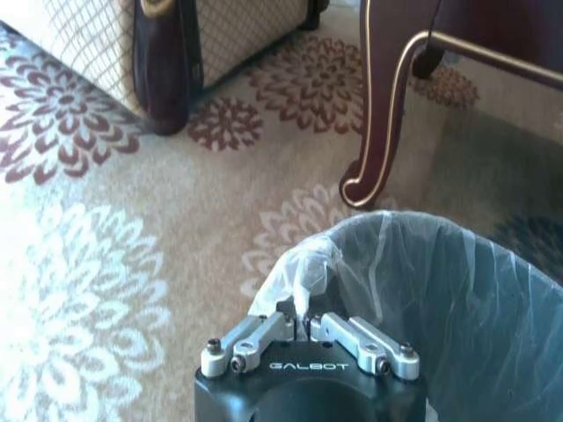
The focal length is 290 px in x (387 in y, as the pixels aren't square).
Distance of the spot at pixel (175, 367) from the lens? Give it in centimetres. Round it.
Answer:
45
Of the two, the spot at pixel (308, 196) and the spot at pixel (202, 334), which is closest to the camera?
Answer:
spot at pixel (202, 334)
How far off is the spot at pixel (140, 330) from whoever took this picture? Give it in centimetres. Round it.
Answer:
48
